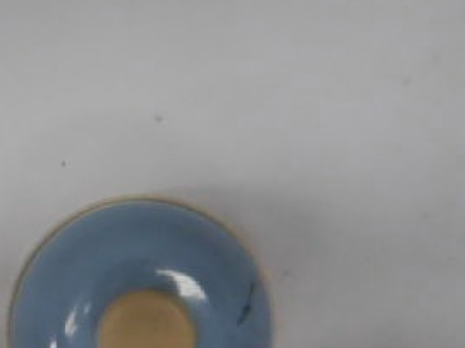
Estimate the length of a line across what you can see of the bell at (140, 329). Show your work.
Real span ≈ 5.6 cm
Opposite edges: (9, 329), (271, 329)
Span in pixels = 271 − 9 = 262 px
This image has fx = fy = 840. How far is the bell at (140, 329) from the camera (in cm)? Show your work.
Depth = focal length × real span / span in pixels = 840 × 5.6 / 262 = 18.0 cm
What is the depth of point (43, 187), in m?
0.21
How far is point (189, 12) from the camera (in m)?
0.21
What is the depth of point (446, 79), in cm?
21.7
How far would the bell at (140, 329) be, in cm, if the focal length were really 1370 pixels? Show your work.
Depth = focal length × real span / span in pixels = 1370 × 5.6 / 262 = 29.3 cm
